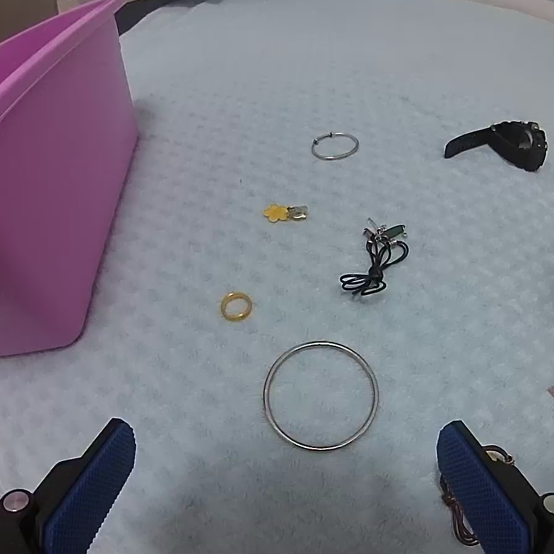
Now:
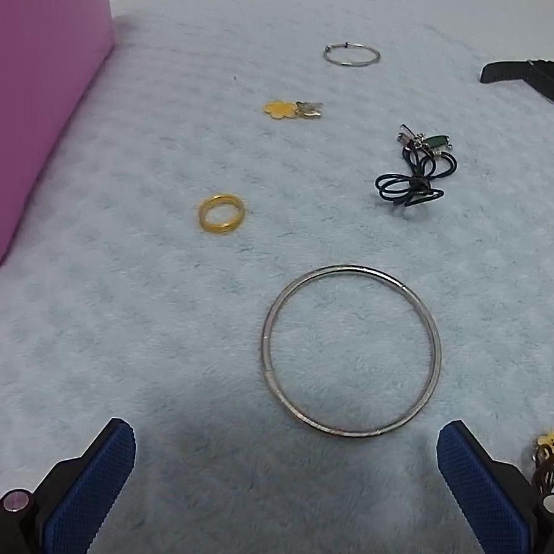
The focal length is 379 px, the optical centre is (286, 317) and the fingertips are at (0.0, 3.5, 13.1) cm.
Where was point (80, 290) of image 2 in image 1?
[145, 362]
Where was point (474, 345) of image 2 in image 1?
[403, 392]
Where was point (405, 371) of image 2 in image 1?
[354, 410]
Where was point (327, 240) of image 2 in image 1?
[305, 324]
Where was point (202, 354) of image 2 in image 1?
[227, 402]
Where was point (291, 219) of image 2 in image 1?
[282, 310]
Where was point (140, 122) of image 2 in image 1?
[169, 225]
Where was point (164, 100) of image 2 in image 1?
[186, 203]
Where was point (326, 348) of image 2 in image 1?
[303, 396]
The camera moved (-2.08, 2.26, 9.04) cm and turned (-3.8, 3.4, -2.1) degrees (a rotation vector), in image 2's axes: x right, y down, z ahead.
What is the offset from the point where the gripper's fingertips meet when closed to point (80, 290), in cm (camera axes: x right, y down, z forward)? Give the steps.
Same point in image 1: (145, 362)
Lens distortion: too large to triangulate
Depth ≈ 15.5 cm
Right of the camera ≈ -9.5 cm
Down from the camera ≈ -1.2 cm
From the fingertips = (right, down, depth) - fingertips = (-9.5, -1.2, 15.5) - (0.0, 3.5, 13.1) = (-9.5, -4.7, 2.4) cm
Between the fingers? no
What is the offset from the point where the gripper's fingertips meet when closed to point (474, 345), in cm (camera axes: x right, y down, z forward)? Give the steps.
Same point in image 1: (403, 392)
Lens distortion: too large to triangulate
Depth ≈ 14.6 cm
Right of the camera ≈ 8.0 cm
Down from the camera ≈ 1.2 cm
From the fingertips = (right, down, depth) - fingertips = (8.0, 1.2, 14.6) - (0.0, 3.5, 13.1) = (8.0, -2.3, 1.5) cm
Between the fingers? no
